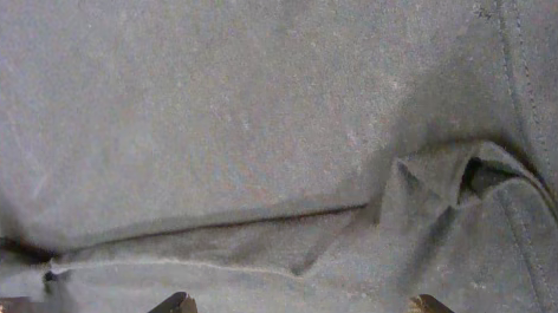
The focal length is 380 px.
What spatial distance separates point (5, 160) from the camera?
388mm

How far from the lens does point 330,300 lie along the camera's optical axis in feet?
0.69

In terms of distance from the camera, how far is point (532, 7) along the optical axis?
11.9 centimetres

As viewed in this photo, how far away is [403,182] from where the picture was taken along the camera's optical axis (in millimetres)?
163

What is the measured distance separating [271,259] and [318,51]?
0.405ft

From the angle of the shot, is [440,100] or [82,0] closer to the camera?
[440,100]

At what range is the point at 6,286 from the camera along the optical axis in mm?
404

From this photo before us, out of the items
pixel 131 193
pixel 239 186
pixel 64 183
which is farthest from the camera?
pixel 64 183

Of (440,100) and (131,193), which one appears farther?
(131,193)

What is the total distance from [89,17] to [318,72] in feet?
0.52

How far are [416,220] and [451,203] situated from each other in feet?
0.06

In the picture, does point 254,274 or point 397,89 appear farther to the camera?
point 254,274

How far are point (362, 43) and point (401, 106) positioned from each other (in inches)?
1.18

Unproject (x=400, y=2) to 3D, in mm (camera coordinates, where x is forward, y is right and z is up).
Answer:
(141, 45, 57)

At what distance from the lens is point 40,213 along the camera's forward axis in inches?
15.22

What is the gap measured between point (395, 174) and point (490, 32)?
0.07 m

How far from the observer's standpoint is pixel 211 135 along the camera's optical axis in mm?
219

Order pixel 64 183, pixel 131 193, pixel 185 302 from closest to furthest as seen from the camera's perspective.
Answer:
pixel 185 302, pixel 131 193, pixel 64 183

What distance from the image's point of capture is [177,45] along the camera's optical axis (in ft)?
0.69

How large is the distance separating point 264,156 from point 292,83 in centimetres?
4.4

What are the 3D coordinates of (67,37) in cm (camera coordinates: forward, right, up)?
(26.1, -13.7, 7.8)

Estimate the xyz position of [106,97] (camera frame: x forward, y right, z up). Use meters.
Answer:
(0.260, -0.113, 0.039)

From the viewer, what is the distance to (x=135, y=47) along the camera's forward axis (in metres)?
0.23
